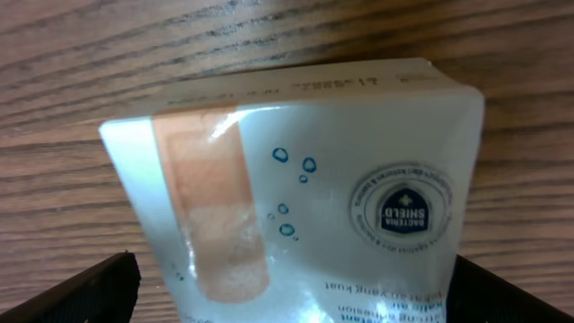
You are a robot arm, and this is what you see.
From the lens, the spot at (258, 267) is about 7.9cm away.
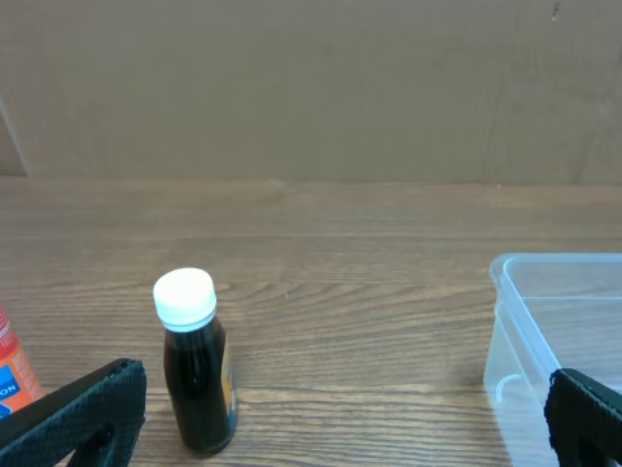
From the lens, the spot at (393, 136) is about 57.9cm away.
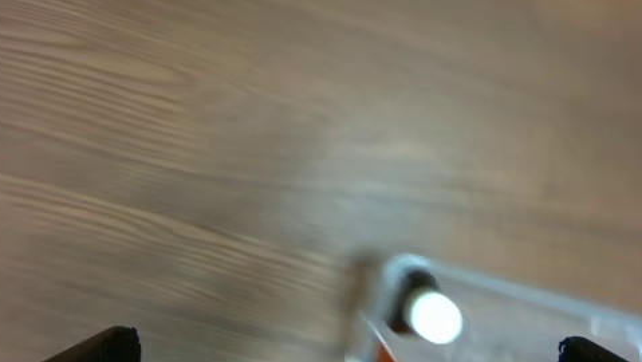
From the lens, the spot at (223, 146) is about 38.4cm away.
